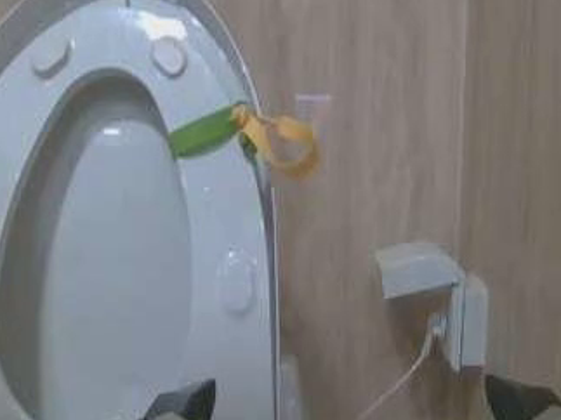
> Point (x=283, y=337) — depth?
93.6 centimeters
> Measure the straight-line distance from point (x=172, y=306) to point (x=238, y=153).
15.5 centimeters
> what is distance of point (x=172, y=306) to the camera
64.7 centimeters
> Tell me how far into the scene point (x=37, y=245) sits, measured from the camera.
64.0 centimeters
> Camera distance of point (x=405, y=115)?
91.9 centimeters
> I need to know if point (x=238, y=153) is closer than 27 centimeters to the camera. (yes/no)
no
